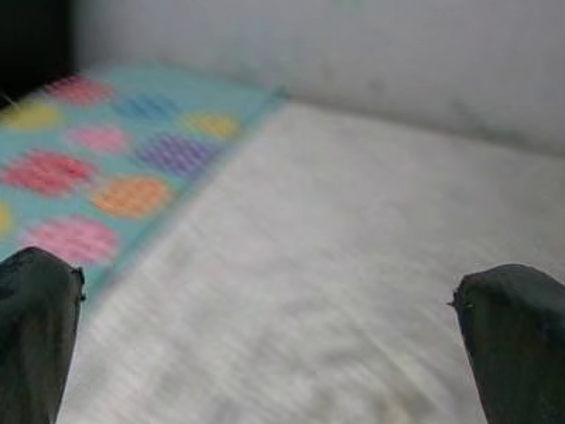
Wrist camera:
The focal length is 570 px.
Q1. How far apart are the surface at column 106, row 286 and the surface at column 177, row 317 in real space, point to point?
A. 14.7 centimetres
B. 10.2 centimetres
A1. B

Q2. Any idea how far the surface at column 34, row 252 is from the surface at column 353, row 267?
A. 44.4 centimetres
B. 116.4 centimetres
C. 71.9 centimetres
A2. C

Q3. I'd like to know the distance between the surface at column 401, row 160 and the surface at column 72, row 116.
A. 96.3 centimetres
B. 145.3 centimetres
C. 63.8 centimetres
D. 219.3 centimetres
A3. C

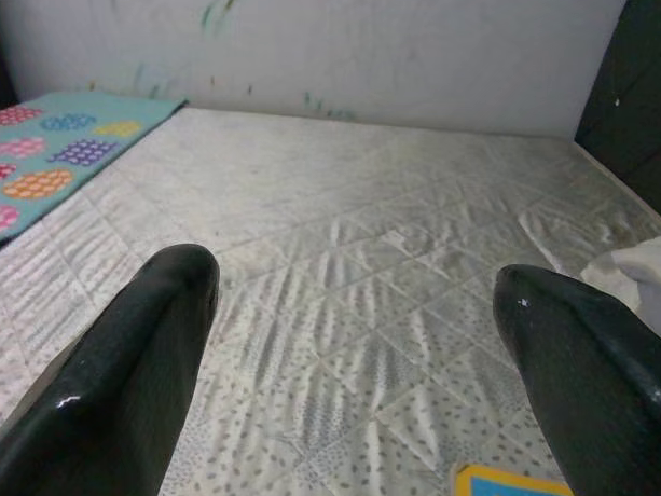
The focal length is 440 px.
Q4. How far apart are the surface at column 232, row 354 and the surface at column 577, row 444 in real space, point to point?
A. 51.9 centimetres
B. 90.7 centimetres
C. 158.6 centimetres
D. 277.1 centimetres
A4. A

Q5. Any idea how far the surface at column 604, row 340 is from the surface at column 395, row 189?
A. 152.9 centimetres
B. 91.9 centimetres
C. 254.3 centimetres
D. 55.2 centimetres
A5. B

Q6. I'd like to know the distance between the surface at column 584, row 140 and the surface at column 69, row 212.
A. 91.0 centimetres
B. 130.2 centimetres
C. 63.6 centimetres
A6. B

